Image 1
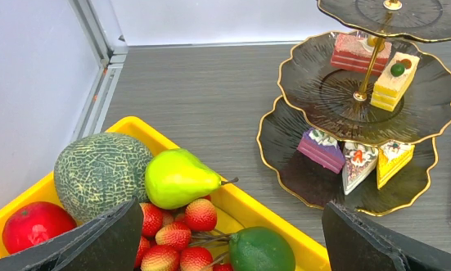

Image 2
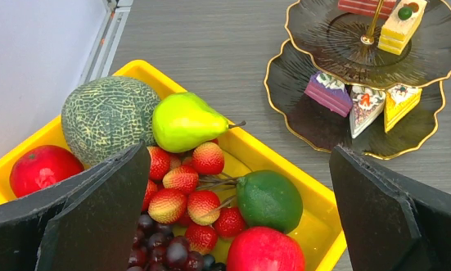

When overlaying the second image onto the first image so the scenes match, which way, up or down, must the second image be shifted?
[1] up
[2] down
2
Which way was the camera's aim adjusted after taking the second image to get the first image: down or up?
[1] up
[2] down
1
